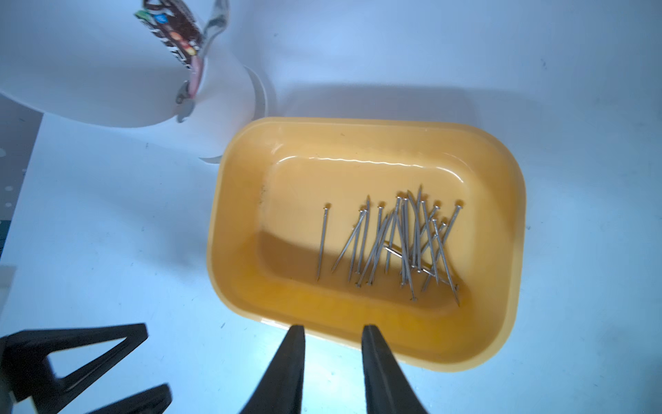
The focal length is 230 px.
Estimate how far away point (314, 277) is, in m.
0.25
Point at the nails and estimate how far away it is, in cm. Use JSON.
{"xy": [391, 244], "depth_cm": 22.9}
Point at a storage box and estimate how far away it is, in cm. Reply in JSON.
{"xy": [230, 200], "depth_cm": 22.1}
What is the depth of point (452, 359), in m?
0.16
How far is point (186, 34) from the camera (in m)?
0.19
